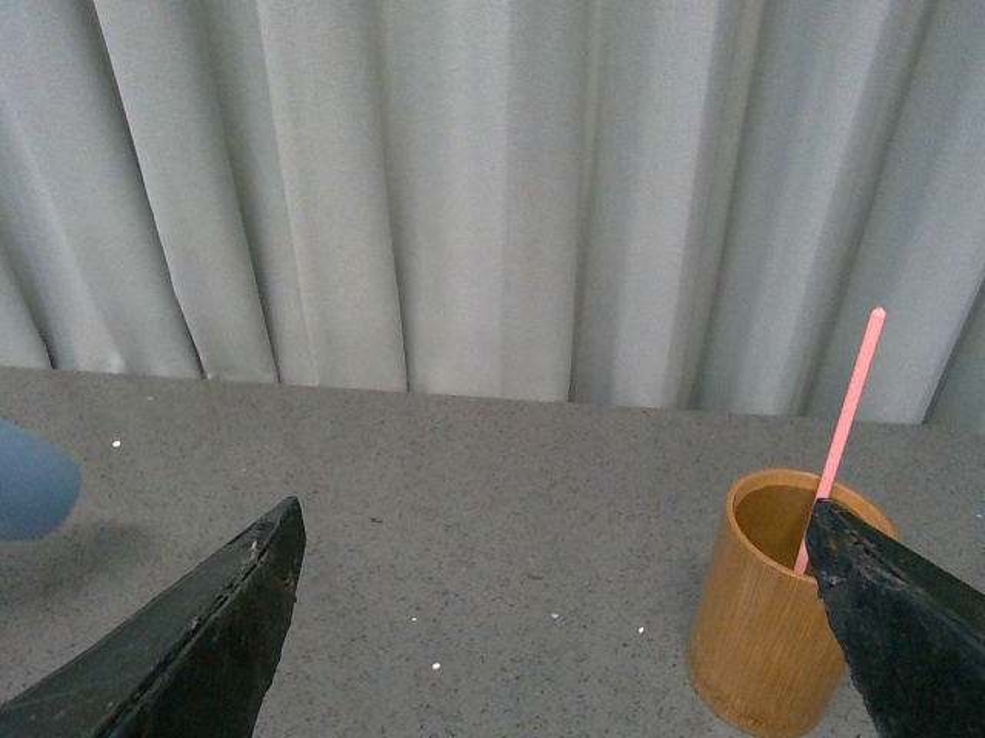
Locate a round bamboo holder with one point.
777,608
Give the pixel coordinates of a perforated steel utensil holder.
Perforated steel utensil holder not visible.
